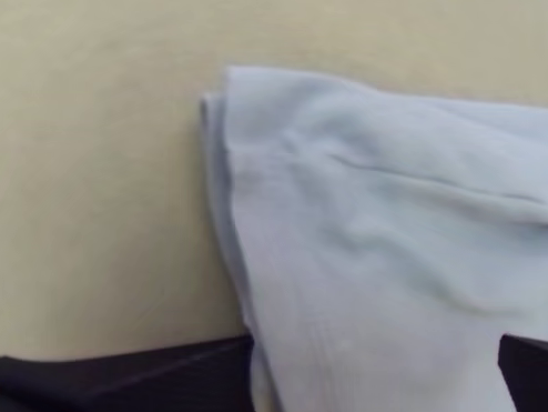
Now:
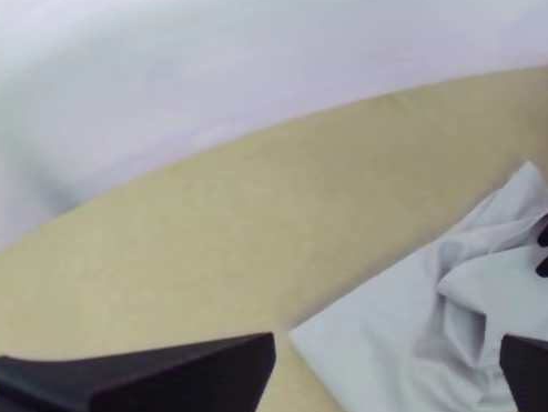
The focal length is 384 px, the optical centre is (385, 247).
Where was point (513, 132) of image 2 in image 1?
out of view
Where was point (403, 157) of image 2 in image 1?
out of view
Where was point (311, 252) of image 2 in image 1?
[534, 53]
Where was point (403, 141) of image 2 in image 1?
out of view
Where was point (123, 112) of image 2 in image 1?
out of view
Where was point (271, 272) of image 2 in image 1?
[496, 42]
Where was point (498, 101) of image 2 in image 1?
out of view
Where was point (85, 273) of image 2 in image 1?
out of view
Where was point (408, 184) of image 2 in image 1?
out of view
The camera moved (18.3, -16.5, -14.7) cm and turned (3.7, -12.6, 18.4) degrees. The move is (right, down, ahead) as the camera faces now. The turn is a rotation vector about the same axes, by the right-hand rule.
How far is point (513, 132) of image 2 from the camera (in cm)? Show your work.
In image 1: out of view, so can't triangulate
Depth ~ 48.3 cm
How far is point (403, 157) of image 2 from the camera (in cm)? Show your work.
In image 1: out of view, so can't triangulate
Depth ~ 43.2 cm
